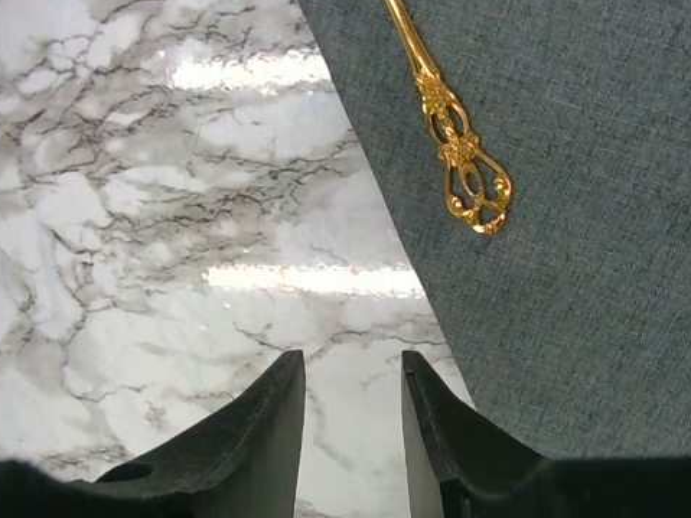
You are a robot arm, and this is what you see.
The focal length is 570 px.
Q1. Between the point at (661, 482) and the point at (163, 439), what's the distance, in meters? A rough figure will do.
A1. About 0.32 meters apart.

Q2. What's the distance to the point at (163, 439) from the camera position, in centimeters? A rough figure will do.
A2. It's 32 centimeters away.

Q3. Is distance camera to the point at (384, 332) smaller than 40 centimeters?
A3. yes

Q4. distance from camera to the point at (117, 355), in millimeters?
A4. 309 millimeters.

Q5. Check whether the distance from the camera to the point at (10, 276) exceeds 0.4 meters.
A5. no

